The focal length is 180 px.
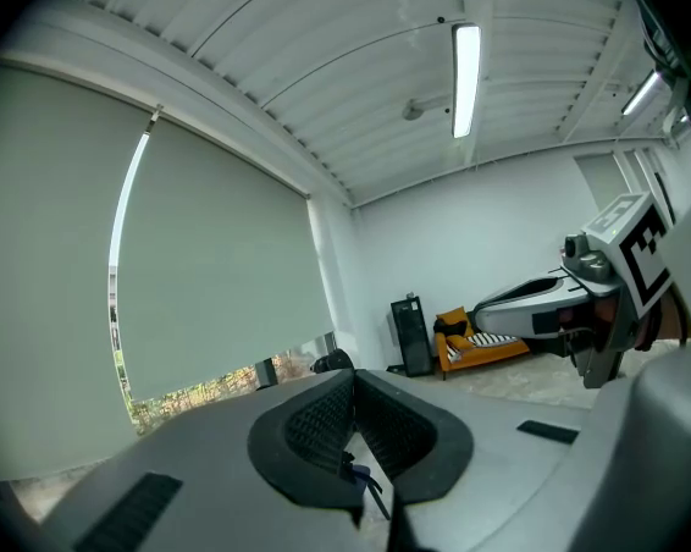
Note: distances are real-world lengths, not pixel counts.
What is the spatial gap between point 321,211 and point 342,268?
0.809 m

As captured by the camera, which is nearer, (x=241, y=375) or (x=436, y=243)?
(x=241, y=375)

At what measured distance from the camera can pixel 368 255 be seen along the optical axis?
3.300 m

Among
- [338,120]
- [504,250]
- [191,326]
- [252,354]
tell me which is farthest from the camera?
[504,250]

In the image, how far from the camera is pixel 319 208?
7.883 feet

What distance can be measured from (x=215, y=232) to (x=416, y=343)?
2.699m

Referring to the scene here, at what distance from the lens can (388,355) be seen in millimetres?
2998

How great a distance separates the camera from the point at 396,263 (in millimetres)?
3086

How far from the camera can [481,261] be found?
252.2cm

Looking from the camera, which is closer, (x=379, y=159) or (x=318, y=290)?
(x=318, y=290)

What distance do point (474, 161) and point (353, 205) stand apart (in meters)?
2.283

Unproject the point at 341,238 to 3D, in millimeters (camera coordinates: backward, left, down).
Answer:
(-2564, 62, -527)

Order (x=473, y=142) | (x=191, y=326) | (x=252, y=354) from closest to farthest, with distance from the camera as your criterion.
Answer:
(x=191, y=326), (x=252, y=354), (x=473, y=142)

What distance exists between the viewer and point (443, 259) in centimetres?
277.7

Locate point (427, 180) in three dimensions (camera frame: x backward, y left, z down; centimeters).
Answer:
(-277.5, -139.7, -165.5)

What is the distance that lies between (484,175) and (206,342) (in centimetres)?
419.6

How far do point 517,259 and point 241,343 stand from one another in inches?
145.46

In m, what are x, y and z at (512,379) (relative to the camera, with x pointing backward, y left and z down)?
(-1.440, -1.853, 1.165)

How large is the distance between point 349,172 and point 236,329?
264.5cm

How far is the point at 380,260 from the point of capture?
3201mm

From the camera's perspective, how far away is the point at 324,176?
232.6 cm

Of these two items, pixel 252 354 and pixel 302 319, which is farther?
pixel 302 319

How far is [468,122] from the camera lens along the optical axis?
138.5cm
